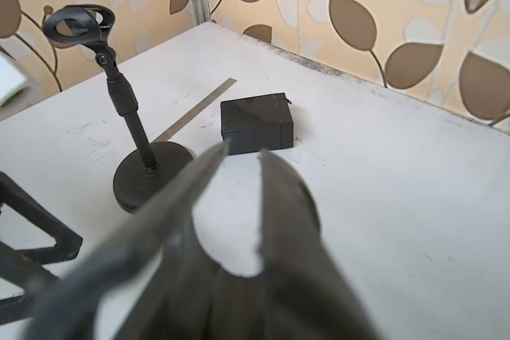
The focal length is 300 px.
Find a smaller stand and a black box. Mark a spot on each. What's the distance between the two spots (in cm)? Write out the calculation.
Smaller stand: at (151, 165), depth ≈ 40.5 cm
Black box: at (257, 123), depth ≈ 41.3 cm
Gap in the image plane ≈ 15.5 cm
Depth gap = 41.3 - 40.5 = 0.8 cm
Distance = sqrt(gap in the image plane^2 + depth gap^2) = sqrt(15.5^2 + 0.8^2) = 15.5 cm
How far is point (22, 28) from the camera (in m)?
0.571
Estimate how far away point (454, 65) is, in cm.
44.1
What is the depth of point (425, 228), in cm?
32.4
